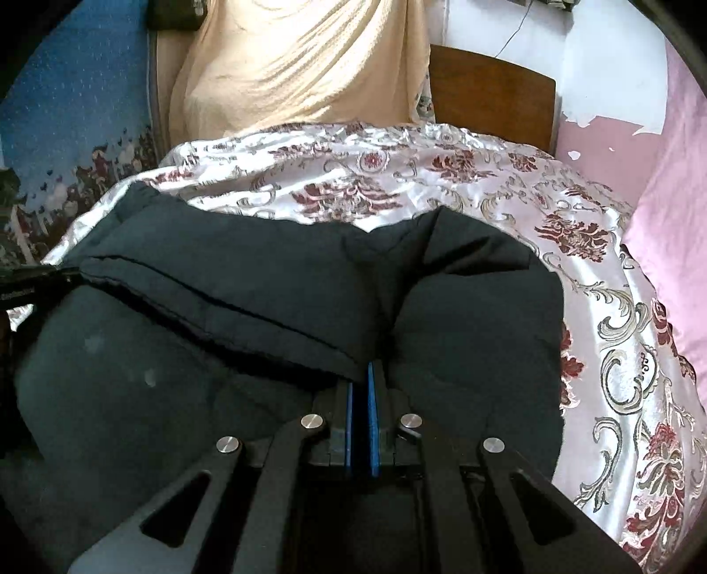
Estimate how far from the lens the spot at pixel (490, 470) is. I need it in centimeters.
I'd estimate 5.5 cm.

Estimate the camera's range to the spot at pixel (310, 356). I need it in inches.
4.2 in or so.

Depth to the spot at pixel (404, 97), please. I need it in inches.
It's about 41.5 in away.

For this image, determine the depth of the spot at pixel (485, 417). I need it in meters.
0.103 m, roughly.

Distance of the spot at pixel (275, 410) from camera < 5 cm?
No.

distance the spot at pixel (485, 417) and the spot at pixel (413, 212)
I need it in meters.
It comes to 0.306 m.

